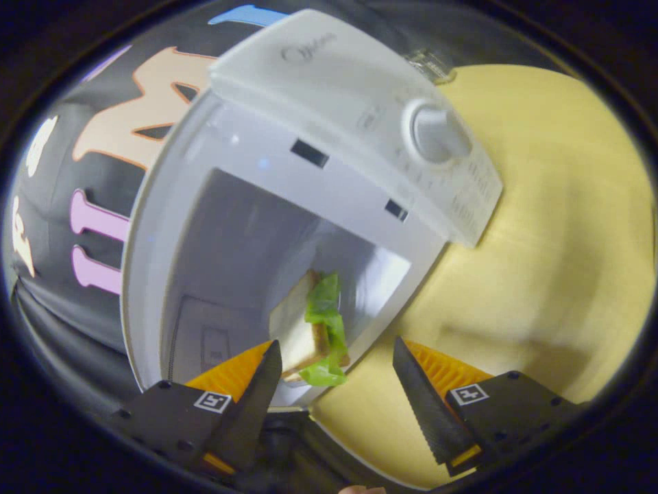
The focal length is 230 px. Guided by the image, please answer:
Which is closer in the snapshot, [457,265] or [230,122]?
[230,122]

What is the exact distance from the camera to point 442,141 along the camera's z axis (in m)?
0.100

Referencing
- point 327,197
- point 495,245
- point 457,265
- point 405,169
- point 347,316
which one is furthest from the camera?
point 347,316

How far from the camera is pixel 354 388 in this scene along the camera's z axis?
0.695ft

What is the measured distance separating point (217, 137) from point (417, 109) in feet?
0.360

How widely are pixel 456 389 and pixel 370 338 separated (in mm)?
147

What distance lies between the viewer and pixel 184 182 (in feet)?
0.331

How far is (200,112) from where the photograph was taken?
3.20 inches

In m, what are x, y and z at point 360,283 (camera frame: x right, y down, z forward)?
(0.031, 0.042, 0.215)

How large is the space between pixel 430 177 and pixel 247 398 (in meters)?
0.166

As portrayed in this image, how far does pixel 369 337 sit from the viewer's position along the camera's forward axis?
0.202 m

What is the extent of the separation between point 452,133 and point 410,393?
0.172m

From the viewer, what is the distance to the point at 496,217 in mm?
167

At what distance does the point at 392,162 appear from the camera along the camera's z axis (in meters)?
0.107

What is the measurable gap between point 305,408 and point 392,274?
24.8 centimetres

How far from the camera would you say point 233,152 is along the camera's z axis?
0.334 ft

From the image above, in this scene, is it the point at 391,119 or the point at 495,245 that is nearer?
the point at 391,119

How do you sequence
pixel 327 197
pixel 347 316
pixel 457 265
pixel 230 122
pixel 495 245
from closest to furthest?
pixel 230 122, pixel 327 197, pixel 495 245, pixel 457 265, pixel 347 316

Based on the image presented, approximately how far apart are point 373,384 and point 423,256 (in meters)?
0.169

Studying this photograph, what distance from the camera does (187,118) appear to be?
3.18 inches

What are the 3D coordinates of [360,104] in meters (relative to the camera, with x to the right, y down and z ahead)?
(0.015, -0.079, 0.085)

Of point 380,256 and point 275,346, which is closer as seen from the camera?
point 275,346

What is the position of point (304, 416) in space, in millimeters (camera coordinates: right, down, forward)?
(-35, 263, 213)
